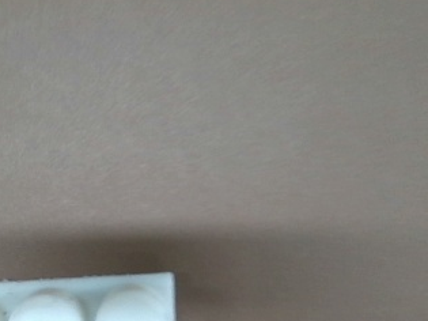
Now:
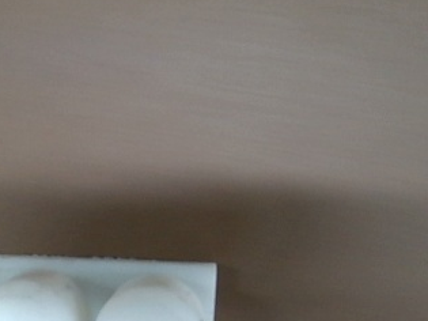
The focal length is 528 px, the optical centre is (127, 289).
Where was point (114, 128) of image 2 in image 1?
out of view
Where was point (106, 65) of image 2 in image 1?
out of view
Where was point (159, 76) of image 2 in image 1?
out of view
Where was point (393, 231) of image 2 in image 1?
out of view
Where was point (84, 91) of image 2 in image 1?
out of view
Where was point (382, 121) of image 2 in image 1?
out of view
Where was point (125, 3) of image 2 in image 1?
out of view
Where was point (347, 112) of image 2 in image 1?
out of view
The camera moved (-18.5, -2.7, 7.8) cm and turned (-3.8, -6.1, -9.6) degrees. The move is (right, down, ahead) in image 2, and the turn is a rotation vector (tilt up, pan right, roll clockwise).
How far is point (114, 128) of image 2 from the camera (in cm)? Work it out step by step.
In image 1: out of view, so can't triangulate
Depth by eye ≈ 14.3 cm
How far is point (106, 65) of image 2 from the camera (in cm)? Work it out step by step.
In image 1: out of view, so can't triangulate
Depth by eye ≈ 14.0 cm
